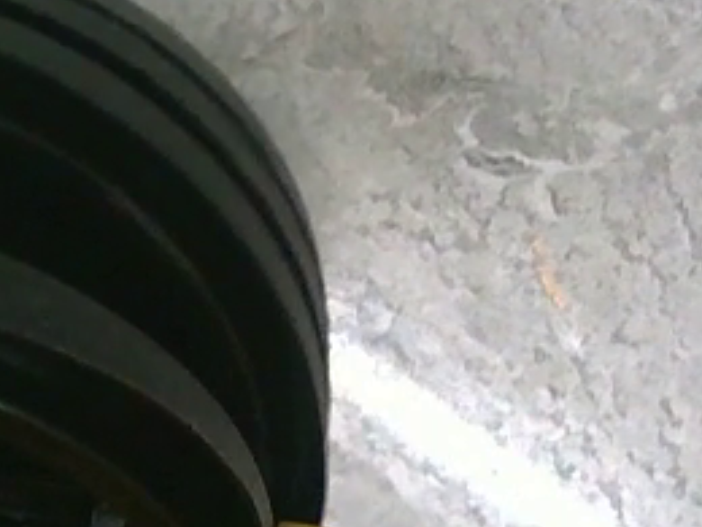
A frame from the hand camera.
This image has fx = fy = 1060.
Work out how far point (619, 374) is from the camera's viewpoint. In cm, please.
14.5 cm

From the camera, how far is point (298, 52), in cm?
12.6 cm

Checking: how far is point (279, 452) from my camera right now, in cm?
10.2 cm

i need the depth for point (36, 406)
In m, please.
0.065 m

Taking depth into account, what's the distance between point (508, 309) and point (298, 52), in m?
0.043 m

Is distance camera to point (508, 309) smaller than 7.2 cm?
No

